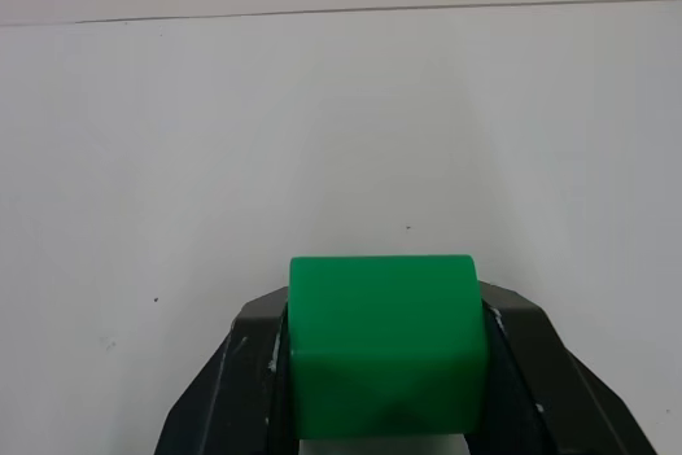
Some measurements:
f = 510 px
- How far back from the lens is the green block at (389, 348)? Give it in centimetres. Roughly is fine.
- 7 cm
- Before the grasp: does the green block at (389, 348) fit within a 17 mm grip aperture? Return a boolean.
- False
